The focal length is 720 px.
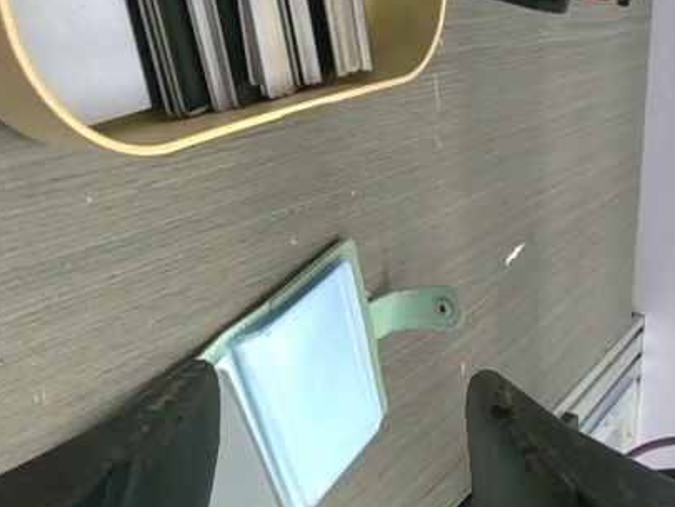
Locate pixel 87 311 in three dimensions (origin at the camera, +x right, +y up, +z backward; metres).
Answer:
(-0.080, -0.019, -0.231)

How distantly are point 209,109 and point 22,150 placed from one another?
58mm

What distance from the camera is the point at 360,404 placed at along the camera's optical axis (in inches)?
13.41

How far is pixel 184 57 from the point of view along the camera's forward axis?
22.3 centimetres

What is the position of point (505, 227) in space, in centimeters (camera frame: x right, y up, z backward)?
(10.9, 1.6, -46.6)

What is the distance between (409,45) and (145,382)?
16.1 centimetres

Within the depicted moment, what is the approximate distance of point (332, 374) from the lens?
320 mm

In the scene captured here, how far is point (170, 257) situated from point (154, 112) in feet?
0.177

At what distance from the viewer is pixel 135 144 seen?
19.8 cm

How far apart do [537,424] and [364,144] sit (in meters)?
0.244

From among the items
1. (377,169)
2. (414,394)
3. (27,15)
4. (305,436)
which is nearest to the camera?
(27,15)

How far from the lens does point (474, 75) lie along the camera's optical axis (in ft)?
1.339

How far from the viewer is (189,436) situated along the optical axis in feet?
0.383

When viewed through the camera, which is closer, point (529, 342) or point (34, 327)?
point (34, 327)

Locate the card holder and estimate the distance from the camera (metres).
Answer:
(304, 386), 0.305 metres

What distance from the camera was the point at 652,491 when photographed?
7.8cm

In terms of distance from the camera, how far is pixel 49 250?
0.715 ft

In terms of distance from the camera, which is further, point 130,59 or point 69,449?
point 130,59
